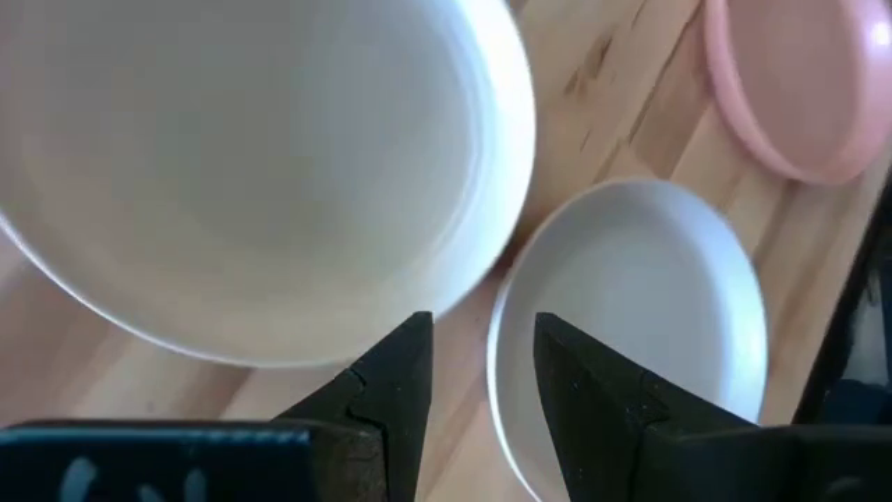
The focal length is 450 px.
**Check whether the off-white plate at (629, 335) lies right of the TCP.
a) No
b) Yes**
b) Yes

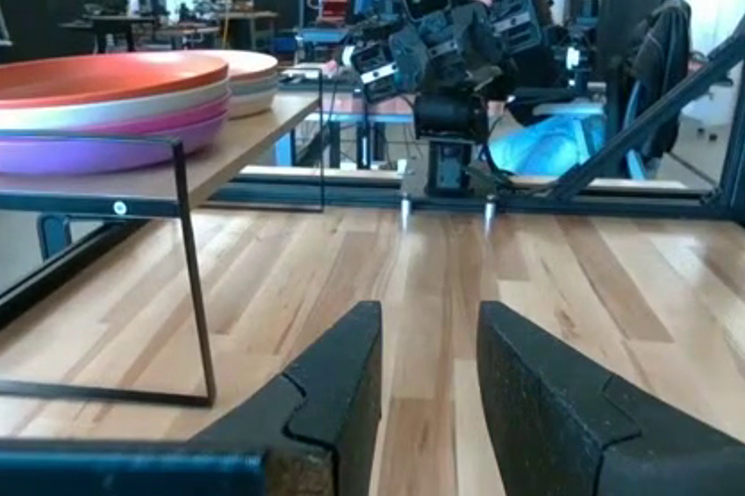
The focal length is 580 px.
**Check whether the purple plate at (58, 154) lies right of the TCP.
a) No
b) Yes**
a) No

